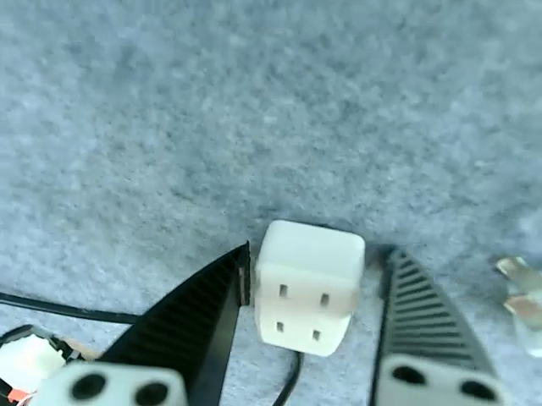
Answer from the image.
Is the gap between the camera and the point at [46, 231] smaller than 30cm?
Yes

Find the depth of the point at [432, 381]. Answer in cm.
Estimated at 7.2cm.

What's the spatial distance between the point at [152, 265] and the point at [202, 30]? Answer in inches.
Straight line: 3.9in.

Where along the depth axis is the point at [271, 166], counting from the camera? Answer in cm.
10.6cm, roughly.

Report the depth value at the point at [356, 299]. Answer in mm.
Looks like 108mm.

